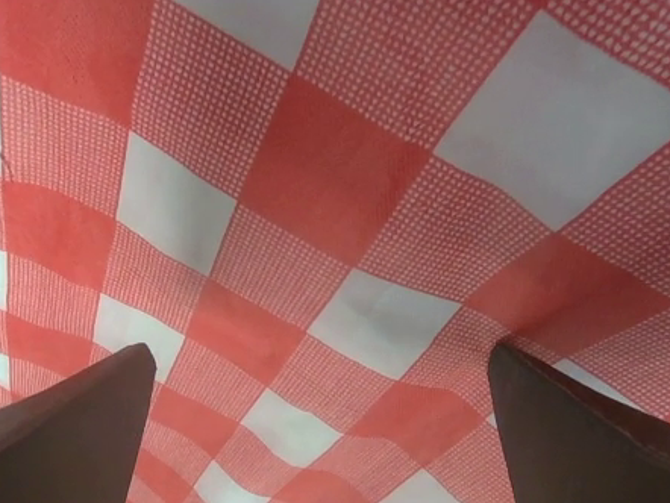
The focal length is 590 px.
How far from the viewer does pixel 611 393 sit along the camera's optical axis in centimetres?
14.9

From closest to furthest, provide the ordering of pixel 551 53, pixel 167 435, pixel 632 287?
pixel 551 53
pixel 632 287
pixel 167 435

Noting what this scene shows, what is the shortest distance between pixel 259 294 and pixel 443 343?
0.052 metres

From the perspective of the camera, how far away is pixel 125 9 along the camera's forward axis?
0.405 feet

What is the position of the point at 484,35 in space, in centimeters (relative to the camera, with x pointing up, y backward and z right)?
(3.7, -10.6, 2.6)

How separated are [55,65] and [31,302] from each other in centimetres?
10.1

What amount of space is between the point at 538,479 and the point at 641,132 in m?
0.068

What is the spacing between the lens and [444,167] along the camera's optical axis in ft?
0.409

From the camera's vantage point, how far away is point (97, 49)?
13.2 cm

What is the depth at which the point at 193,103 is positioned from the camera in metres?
0.134

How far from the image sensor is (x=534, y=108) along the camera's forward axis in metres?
0.111

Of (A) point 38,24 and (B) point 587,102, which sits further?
(A) point 38,24

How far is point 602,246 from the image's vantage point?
0.124 metres

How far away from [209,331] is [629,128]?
13.0cm

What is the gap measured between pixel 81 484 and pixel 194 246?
0.240 feet

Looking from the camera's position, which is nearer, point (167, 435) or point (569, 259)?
point (569, 259)

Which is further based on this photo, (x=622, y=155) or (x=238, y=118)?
(x=238, y=118)

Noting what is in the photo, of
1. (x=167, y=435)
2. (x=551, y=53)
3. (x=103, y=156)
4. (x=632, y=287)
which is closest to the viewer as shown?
(x=551, y=53)

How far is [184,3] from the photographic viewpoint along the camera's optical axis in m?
0.119

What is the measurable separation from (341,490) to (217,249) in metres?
0.119

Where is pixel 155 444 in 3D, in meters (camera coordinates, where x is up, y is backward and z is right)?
(-0.084, -0.252, -0.078)

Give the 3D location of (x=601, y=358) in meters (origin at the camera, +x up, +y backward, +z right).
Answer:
(-0.026, -0.143, 0.064)

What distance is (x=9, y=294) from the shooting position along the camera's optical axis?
0.681 ft
